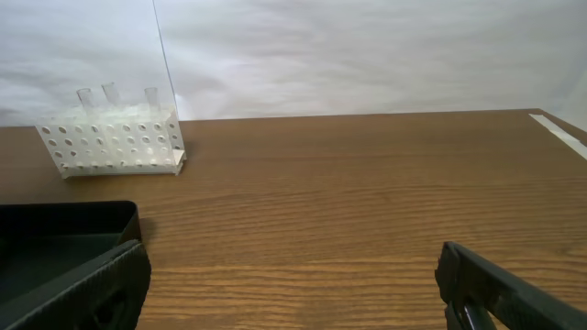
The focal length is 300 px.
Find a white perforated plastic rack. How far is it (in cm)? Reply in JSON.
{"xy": [121, 138], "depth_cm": 42.9}
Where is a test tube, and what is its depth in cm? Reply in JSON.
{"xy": [111, 92], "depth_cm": 50.5}
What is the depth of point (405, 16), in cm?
53.6
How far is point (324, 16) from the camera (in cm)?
53.2
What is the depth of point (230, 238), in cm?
33.9
